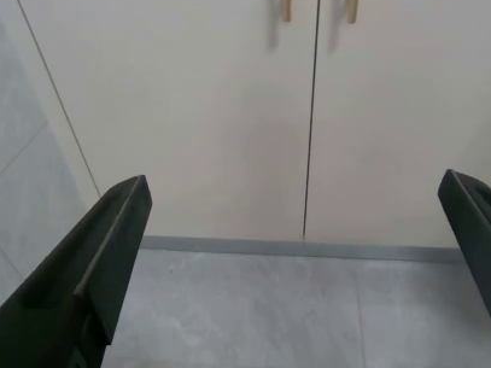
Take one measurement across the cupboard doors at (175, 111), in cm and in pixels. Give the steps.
Actual span ≈ 37.8 cm
Edge pixels: (65, 111), (309, 111)
Span in the image = 309 − 65 = 244 px
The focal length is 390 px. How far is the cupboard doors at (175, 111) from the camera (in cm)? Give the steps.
Distance = focal length × actual span / span in the image = 390 × 37.8 / 244 = 60.4 cm
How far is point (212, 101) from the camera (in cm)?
58.6
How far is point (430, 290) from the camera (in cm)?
85.0
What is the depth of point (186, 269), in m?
0.89
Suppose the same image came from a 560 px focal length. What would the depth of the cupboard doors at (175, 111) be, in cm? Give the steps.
Distance = focal length × actual span / span in the image = 560 × 37.8 / 244 = 86.8 cm
